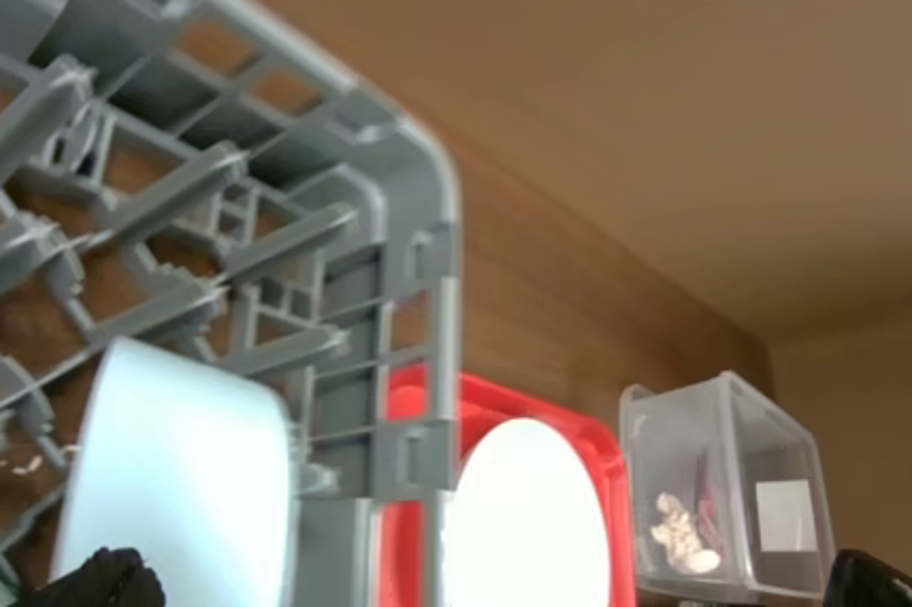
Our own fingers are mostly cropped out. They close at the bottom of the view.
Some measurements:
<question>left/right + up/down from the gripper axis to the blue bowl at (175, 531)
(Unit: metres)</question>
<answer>left 0.072 m, down 0.036 m</answer>
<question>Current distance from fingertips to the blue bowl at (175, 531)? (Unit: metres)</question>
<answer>0.096 m</answer>
